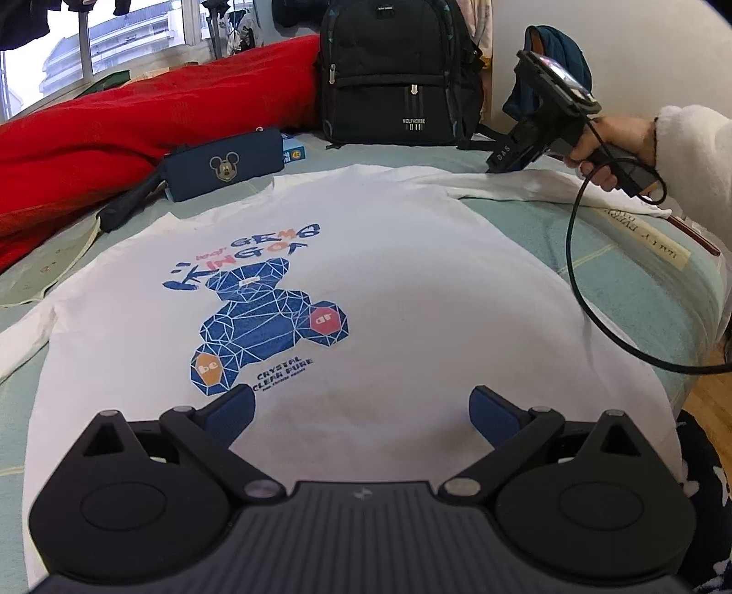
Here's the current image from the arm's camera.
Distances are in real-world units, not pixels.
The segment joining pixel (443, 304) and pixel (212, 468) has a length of 18 cm.
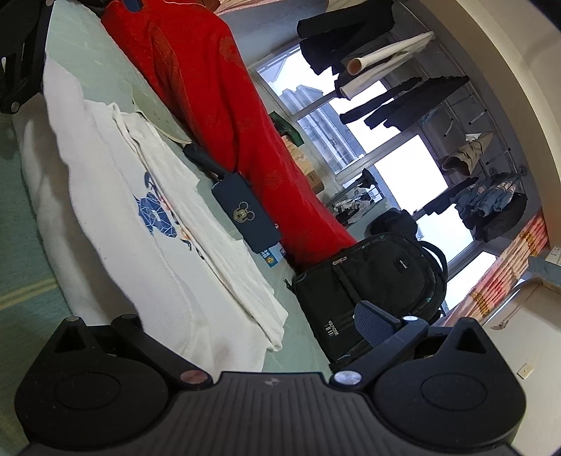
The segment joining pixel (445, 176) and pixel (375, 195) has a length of 127 cm.
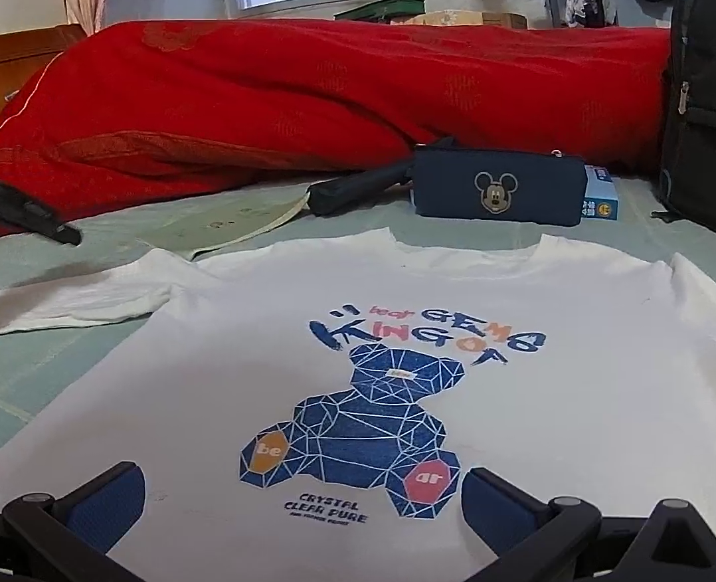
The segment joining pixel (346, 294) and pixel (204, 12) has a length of 255 cm.
